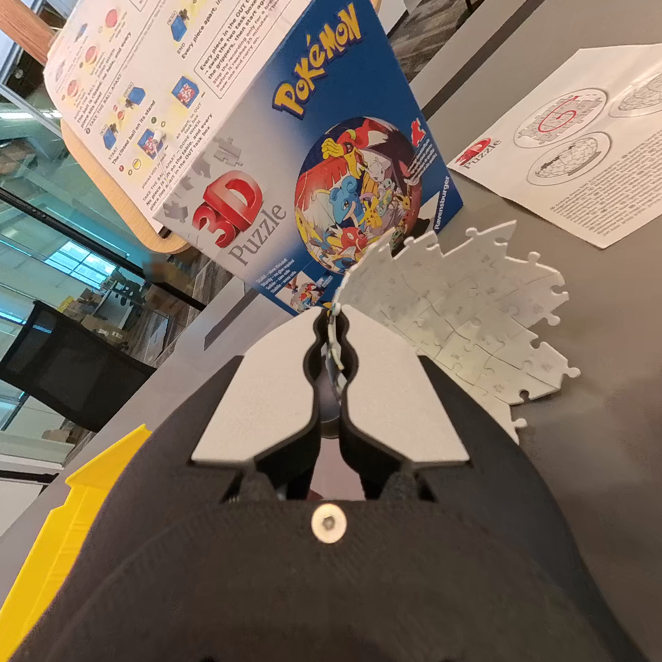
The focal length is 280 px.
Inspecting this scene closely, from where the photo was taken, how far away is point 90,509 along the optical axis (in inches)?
13.86

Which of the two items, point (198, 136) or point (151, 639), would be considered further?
point (198, 136)

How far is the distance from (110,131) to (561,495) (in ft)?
1.633

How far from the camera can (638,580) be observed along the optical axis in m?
0.109

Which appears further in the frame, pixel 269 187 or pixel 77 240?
pixel 77 240

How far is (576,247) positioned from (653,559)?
170mm

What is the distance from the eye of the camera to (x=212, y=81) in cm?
27.2

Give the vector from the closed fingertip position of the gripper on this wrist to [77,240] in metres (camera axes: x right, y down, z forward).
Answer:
(-1.310, -0.456, 1.294)

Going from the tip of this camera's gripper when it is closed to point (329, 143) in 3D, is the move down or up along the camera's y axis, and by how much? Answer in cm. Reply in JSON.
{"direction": "up", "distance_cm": 12.5}

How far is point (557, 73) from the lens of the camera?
27.8 cm

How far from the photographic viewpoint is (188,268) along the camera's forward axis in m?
4.928

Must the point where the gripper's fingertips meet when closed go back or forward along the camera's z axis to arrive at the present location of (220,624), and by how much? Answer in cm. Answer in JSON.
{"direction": "back", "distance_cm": 10.4}

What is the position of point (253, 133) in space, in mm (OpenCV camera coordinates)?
(-51, -129, 181)

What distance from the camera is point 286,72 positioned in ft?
0.565

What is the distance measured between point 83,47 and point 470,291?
48.8 cm

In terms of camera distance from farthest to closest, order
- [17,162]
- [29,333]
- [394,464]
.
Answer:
[17,162] → [29,333] → [394,464]

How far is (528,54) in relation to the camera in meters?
0.325

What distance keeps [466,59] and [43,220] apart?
5.998 feet

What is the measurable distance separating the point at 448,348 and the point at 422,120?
0.181 metres

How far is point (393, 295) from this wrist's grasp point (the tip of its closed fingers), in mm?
57

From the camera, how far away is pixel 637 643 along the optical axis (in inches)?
4.07

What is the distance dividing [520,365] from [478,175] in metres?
0.214

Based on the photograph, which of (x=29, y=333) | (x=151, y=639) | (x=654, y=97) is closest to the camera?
(x=151, y=639)

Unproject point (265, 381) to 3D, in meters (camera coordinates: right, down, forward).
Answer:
(-0.020, 0.015, 0.084)

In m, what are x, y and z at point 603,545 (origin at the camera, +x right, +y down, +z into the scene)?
(0.117, 0.092, 0.119)

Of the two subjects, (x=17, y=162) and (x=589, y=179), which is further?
(x=17, y=162)

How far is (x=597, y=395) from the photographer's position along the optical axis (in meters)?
0.144
